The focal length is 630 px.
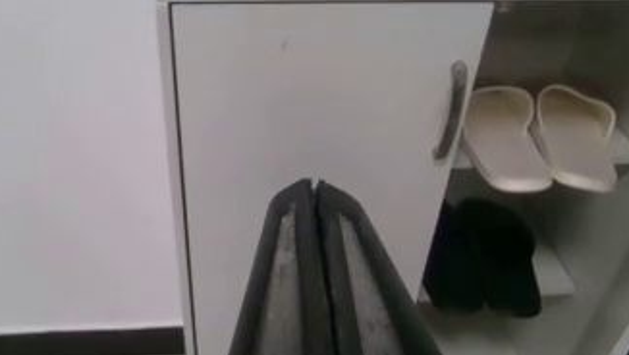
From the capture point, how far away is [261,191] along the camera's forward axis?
50.3 cm

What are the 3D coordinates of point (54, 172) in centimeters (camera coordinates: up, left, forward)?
(0.6, 32.0, 75.6)

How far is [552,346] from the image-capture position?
2.614 ft

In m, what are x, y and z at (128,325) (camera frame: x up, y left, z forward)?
(-0.229, 0.290, 0.946)

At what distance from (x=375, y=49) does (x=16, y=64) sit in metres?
0.42

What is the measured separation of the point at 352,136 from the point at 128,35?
1.022ft

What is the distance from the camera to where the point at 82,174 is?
764 mm

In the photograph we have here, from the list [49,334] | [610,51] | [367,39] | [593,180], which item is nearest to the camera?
[367,39]

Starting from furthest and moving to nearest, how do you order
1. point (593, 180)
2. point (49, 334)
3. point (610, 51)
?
point (49, 334) → point (610, 51) → point (593, 180)

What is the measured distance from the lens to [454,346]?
89.7 cm

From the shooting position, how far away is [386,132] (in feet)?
1.62

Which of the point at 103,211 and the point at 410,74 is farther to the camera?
the point at 103,211

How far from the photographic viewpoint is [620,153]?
2.125 feet

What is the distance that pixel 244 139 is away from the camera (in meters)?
0.47

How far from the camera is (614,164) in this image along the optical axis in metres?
0.61

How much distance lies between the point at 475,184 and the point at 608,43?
0.23 m

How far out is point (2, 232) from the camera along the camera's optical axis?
0.80m

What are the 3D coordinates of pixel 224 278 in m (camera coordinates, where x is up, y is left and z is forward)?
(-0.091, 0.081, 0.555)

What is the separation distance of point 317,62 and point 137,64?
317 mm

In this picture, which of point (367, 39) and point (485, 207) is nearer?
point (367, 39)

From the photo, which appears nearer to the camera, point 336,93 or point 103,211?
point 336,93

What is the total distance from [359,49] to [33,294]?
26.36 inches

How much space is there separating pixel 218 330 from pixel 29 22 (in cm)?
37.2
